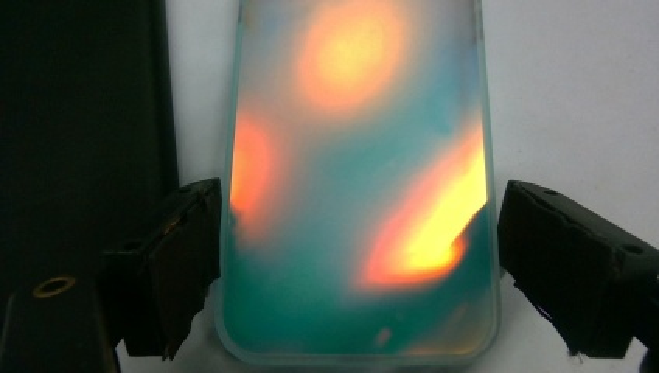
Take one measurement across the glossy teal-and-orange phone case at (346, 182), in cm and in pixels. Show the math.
Actual size ≈ 6.8 cm
Opposite edges: (227, 182), (491, 182)
Size in the image = 491 − 227 = 264 px
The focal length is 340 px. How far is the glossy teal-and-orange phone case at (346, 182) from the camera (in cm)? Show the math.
Depth = focal length × actual size ÷ size in the image = 340 × 6.8 ÷ 264 = 8.8 cm
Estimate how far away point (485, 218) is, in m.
0.084
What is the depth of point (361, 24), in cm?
9.6
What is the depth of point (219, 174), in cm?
10.3
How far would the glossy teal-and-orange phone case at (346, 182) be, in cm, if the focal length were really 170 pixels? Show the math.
Depth = focal length × actual size ÷ size in the image = 170 × 6.8 ÷ 264 = 4.4 cm
